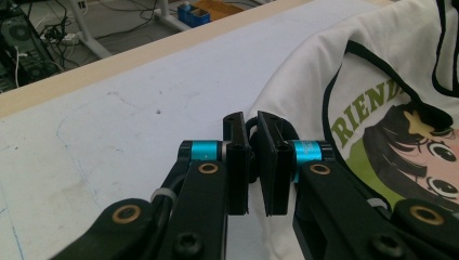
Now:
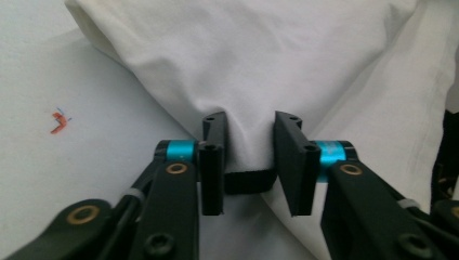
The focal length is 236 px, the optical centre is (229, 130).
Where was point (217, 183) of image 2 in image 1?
on the gripper
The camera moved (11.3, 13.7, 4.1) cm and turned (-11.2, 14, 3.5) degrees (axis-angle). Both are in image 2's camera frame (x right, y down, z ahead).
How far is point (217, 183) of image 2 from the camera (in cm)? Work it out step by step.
In image 1: it moves with the camera, so can't triangulate
Depth ≈ 7.4 cm
